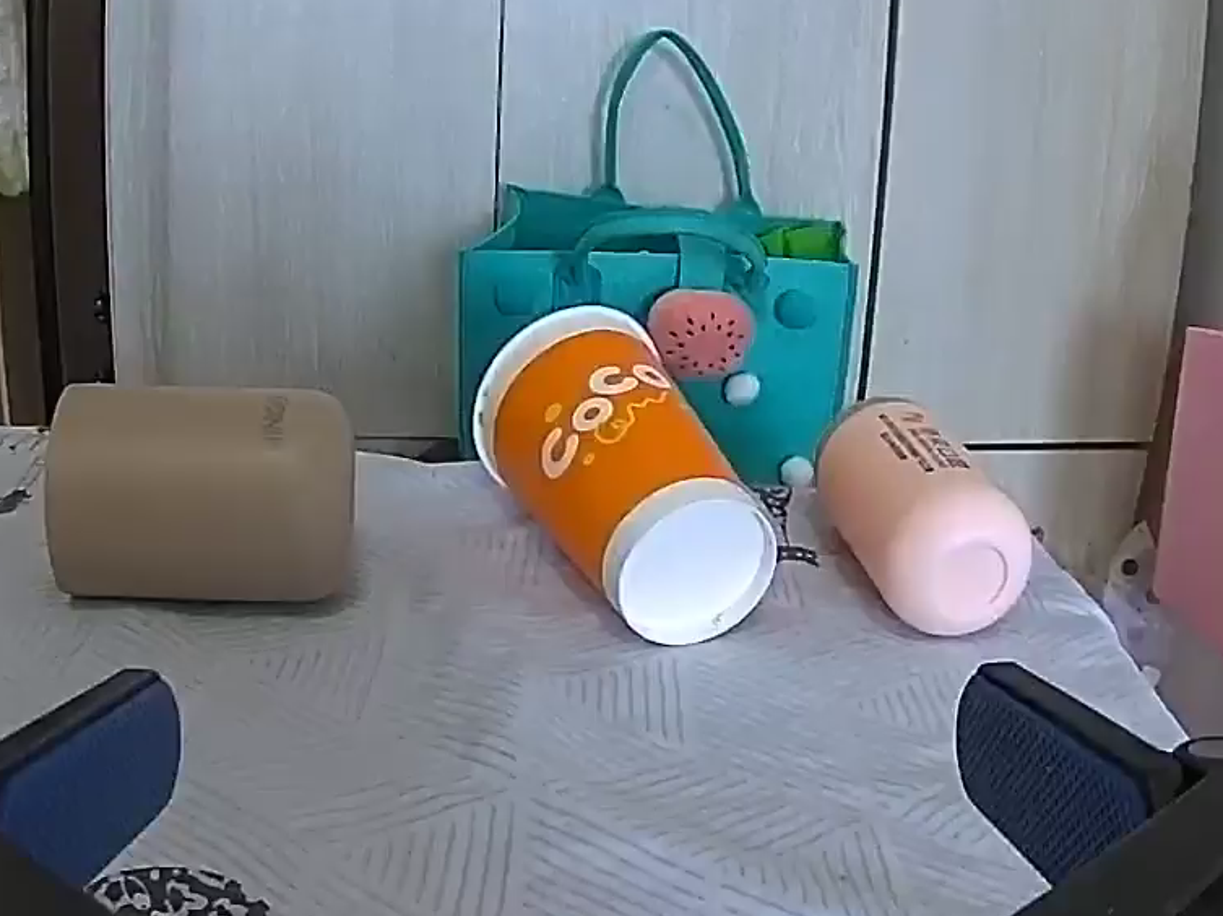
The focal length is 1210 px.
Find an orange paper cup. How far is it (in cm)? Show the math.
Location: (590, 434)
Endpoints: (548, 531), (704, 427)
Apparent span = sqrt((704 - 548)^2 + (531 - 427)^2) = 187 px
Actual span ≈ 6.6 cm
Distance = focal length * actual span / apparent span = 1210 * 6.6 / 187 = 42.7 cm
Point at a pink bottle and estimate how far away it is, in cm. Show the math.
Location: (941, 544)
Endpoints: (866, 570), (976, 466)
Apparent span = sqrt((976 - 866)^2 + (570 - 466)^2) = 151 px
Actual span ≈ 5.4 cm
Distance = focal length * actual span / apparent span = 1210 * 5.4 / 151 = 43.3 cm
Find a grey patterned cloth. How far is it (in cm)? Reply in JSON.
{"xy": [445, 786], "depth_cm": 31.6}
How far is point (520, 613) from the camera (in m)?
0.42
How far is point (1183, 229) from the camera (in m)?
1.10
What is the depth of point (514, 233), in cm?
93.3
